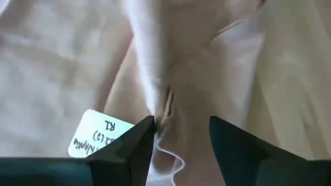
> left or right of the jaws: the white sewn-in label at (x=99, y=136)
left
